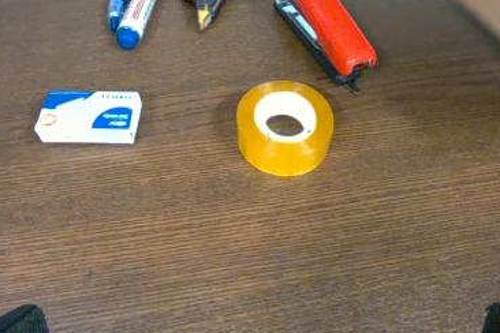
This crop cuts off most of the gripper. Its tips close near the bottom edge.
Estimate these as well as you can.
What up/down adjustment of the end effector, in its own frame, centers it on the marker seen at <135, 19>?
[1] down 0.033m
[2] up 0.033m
2
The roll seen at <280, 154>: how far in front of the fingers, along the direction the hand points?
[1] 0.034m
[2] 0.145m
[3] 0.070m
2
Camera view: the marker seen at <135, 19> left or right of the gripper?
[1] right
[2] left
2
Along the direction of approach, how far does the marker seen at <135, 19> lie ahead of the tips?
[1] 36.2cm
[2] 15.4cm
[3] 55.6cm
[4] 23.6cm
4
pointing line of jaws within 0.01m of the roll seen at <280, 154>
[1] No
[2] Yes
1
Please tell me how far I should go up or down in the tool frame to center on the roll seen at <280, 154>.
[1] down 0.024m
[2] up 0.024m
1
